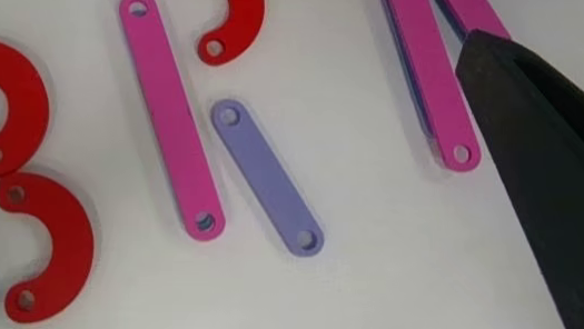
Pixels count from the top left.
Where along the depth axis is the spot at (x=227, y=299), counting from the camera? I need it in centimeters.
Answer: 36.0 centimeters
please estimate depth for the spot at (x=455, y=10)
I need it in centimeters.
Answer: 40.0 centimeters
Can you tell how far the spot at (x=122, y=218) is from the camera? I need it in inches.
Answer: 13.8 inches
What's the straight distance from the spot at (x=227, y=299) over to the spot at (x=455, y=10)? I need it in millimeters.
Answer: 193 millimeters
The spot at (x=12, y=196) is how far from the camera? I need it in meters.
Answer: 0.336 meters
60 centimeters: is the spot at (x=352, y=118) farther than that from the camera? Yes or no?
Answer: No
